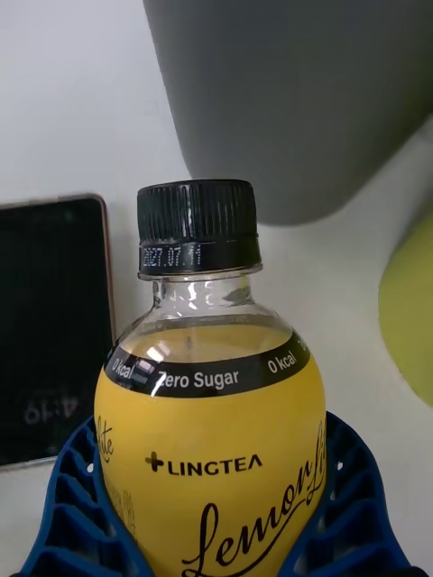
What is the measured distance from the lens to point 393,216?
0.276 m

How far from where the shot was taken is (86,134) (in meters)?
0.292

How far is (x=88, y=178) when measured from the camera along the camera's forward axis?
28.1cm

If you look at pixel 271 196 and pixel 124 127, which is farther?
pixel 124 127

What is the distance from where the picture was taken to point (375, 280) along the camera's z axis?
10.28 inches

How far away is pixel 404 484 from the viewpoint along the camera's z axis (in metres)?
0.222

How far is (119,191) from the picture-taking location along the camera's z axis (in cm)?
27.8

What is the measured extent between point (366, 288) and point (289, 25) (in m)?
0.191

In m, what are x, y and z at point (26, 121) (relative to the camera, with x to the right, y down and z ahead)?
(-0.159, -0.142, 0.295)

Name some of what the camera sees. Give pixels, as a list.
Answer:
- bottle [212,407]

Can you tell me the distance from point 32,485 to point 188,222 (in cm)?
21.7

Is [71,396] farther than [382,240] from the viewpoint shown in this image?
No

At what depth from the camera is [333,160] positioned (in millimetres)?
185

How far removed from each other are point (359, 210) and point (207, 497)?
0.254 meters

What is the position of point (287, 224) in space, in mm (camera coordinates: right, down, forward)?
(55, -49, 271)

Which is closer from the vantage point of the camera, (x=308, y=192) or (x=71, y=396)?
(x=71, y=396)

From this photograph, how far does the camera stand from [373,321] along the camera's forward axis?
25.2cm

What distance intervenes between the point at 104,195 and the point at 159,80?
4.77 inches
